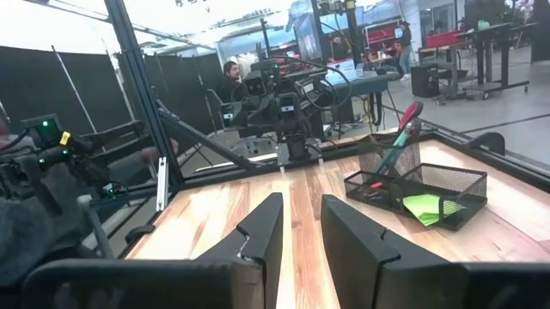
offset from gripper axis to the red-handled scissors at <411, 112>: Right 22 centimeters, down 4 centimeters.
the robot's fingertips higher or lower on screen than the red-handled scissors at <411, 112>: Lower.
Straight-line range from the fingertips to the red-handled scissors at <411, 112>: 44 centimeters.
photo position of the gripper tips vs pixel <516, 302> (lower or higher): Higher.
